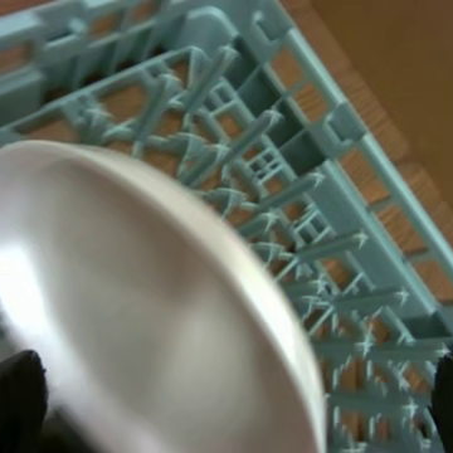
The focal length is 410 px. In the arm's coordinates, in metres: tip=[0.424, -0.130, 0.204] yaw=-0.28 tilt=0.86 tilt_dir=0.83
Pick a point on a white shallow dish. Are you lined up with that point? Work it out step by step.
White shallow dish: at (145, 303)
Where the gripper would land if lowered straight down: (123, 364)
Offset right in the picture ~ -0.002 m
Offset up in the picture ~ 0.025 m
Picture right, in the arm's axes = (cos(yaw), sin(yaw)) = (cos(-0.28), sin(-0.28)) = (0.961, -0.276)
Picture up, in the arm's axes = (-sin(yaw), cos(yaw)) = (0.276, 0.961)
Move = offset right * picture right + offset up * picture up = -0.002 * (0.961, -0.276) + 0.025 * (0.276, 0.961) = (0.005, 0.025) m
Goal = tip + move = (0.424, -0.130) + (0.005, 0.025) = (0.429, -0.105) m
Distance to move = sqrt(0.005**2 + 0.025**2) = 0.025 m
Lined up (within 0.02 m)? 0.025 >= 0.02, so no
